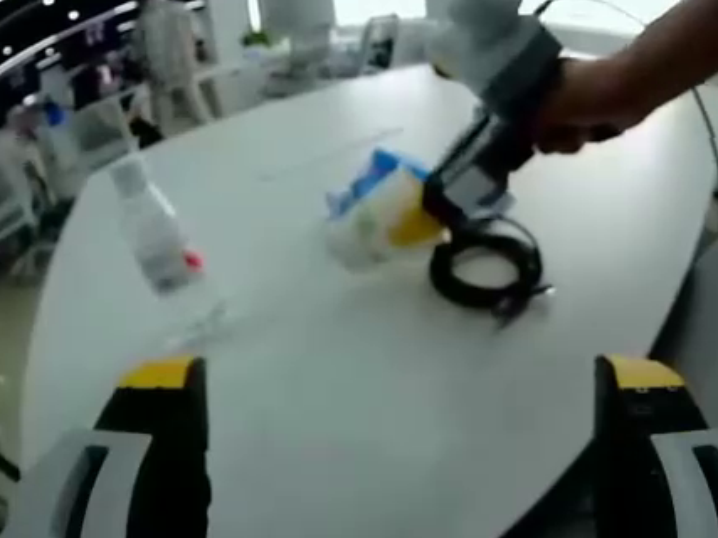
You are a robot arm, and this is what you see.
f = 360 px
From the lens, the spot at pixel <592, 318> is about 25.8cm away.
From the spot at pixel <448, 412> to the spot at pixel <592, 318> it is 15.0cm.
Seen from the camera, the spot at pixel <448, 412> lies at a depth of 23.1cm.
The z-distance from the camera to the spot at pixel <327, 41> is 255.3cm.
Looking at the spot at pixel <229, 81> and the spot at pixel <463, 325>, what sits nearer the lens is the spot at pixel <463, 325>.
From the lens, the spot at pixel <133, 103> is about 245.4cm away.
